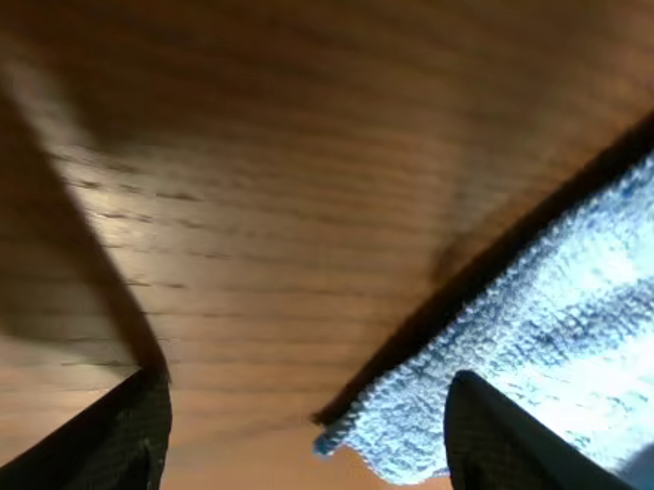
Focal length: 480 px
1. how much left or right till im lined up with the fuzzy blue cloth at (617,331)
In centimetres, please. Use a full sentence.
In the left-right direction, the fuzzy blue cloth at (617,331) is displaced from the claw by 9 centimetres to the right.
